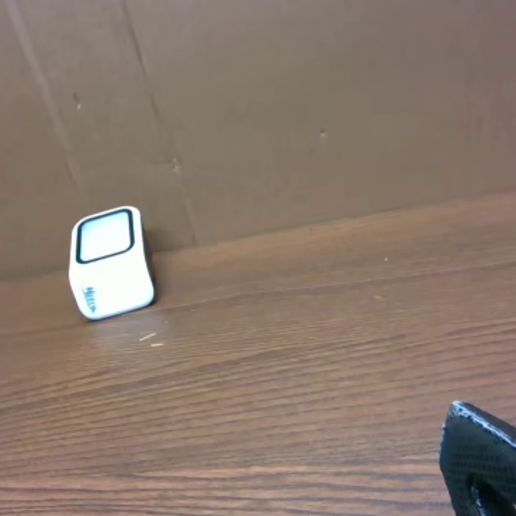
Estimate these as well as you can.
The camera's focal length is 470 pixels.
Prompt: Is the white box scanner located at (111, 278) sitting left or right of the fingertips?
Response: Left

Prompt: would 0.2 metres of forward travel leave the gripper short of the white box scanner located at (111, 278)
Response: Yes

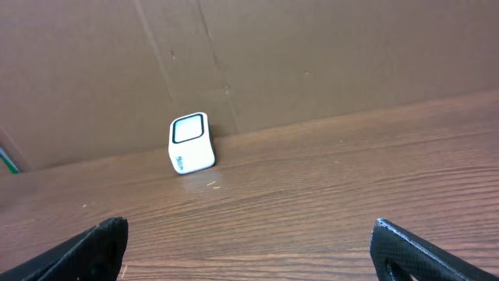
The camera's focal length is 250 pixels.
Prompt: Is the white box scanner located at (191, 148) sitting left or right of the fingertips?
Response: Left

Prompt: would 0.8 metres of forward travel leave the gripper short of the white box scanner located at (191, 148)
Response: No

